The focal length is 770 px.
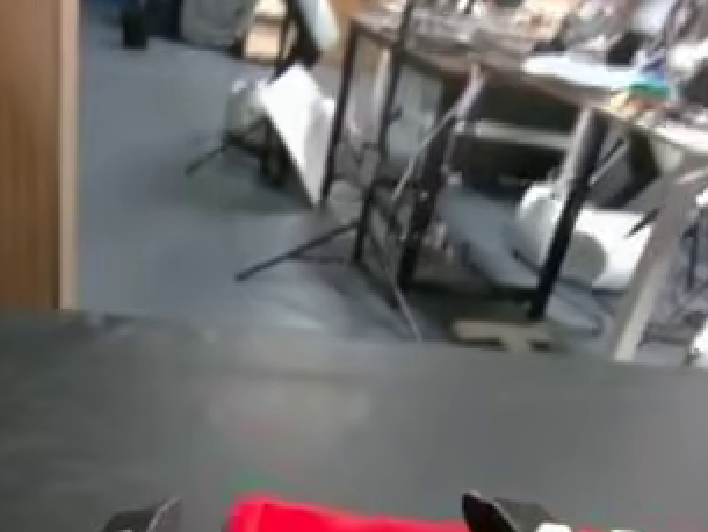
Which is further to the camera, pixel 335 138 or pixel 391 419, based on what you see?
pixel 335 138

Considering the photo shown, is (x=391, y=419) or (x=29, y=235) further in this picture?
(x=29, y=235)

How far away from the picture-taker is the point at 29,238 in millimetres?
925

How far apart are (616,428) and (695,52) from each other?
92.27 inches

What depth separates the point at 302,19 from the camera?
3.577 m

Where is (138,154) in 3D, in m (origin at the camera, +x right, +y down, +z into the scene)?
(-0.940, -0.480, 3.297)

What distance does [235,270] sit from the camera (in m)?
2.450

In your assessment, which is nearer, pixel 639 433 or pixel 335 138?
pixel 639 433

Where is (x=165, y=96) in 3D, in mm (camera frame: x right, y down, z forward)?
(-1065, -947, 4317)

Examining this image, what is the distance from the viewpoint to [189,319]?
6.926ft

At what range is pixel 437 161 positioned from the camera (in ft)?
7.152

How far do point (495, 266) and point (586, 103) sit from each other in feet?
4.034

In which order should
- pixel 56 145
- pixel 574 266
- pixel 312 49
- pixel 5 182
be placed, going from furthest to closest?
pixel 312 49
pixel 574 266
pixel 5 182
pixel 56 145

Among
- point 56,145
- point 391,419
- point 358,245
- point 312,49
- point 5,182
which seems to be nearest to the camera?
point 391,419

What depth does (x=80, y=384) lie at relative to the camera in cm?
40.5

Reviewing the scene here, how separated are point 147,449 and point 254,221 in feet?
8.264

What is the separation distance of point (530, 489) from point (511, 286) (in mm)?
2311

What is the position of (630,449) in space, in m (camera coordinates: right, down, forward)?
(0.167, 0.111, 0.467)

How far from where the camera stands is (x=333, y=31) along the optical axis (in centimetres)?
363.8

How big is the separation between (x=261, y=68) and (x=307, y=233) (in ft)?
10.038

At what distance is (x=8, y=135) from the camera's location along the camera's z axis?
36.26 inches

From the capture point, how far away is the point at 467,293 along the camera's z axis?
8.578 feet

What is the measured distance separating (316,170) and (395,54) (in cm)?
93.1
